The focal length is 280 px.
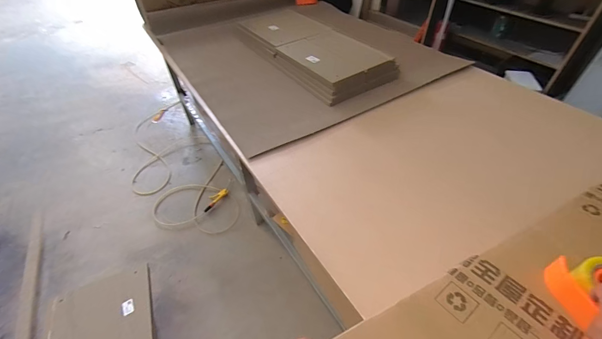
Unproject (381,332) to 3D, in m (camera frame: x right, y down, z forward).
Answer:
(0.147, 0.299, 0.523)

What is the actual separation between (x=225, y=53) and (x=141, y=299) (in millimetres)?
1272

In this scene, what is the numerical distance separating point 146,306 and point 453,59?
175.6 cm

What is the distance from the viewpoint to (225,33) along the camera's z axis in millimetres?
1616

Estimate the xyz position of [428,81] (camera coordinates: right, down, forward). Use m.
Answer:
(0.546, -0.375, 1.220)

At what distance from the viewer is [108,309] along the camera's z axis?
47.71 inches

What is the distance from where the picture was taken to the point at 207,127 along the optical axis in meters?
1.86

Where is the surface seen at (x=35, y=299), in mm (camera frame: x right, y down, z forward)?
(-1265, 620, 1356)

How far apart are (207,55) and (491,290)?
5.167 feet

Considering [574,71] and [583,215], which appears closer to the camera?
[583,215]

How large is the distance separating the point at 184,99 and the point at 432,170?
184.7cm

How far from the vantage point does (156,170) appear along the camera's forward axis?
1.99 m

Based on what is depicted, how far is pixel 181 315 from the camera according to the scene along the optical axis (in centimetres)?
137.0

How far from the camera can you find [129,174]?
6.407 feet

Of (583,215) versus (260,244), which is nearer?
(583,215)

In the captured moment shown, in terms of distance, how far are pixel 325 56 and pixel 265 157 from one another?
59.5 centimetres

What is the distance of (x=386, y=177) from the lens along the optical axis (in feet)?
3.16

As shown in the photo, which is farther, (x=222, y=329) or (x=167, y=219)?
(x=167, y=219)

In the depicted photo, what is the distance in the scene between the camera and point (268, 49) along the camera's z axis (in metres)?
1.42

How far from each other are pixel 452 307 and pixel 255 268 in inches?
46.78

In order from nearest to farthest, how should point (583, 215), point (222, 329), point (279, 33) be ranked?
1. point (583, 215)
2. point (222, 329)
3. point (279, 33)

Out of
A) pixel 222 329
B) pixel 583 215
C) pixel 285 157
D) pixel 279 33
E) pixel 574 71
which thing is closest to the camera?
pixel 583 215

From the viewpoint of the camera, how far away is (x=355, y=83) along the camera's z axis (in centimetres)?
117.1
